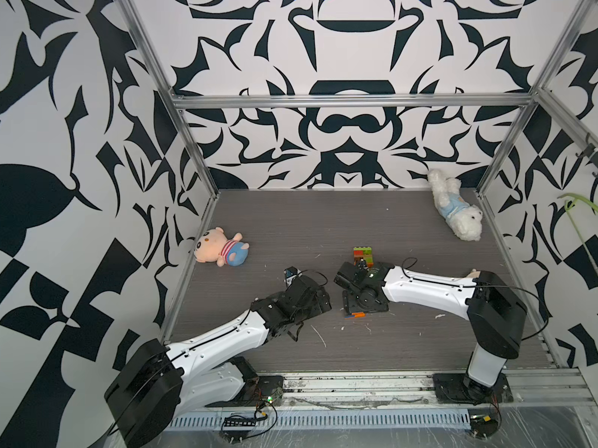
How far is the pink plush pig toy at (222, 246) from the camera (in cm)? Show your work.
Endpoints: (194, 241), (249, 252)
Real size ≈ 18.5 cm
Size in pixels = sqrt((249 - 194)^2 + (252 - 241)^2) = 56 px
Focal length ≈ 280 px
Distance from the camera = focal length * real size / size in pixels = 280 * 18.5 / 56 = 92.5 cm
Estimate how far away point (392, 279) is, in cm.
59.4
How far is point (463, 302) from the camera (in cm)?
48.0
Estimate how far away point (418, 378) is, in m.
0.777
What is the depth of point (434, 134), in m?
1.077
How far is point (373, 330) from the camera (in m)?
0.860
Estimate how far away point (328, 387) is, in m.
0.765
